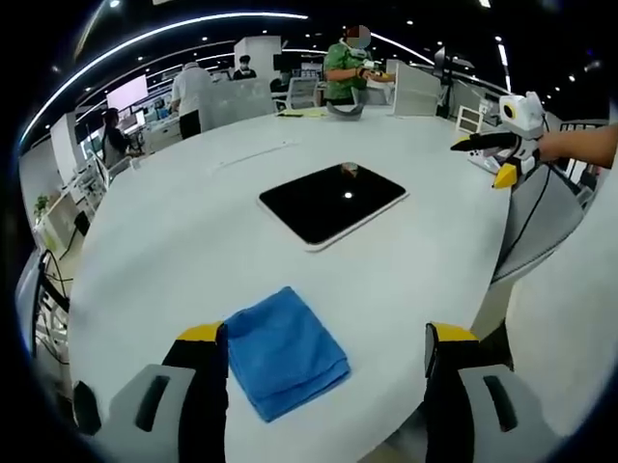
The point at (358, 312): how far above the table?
It's 0.0 centimetres up.
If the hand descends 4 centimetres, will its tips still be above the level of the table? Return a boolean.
true
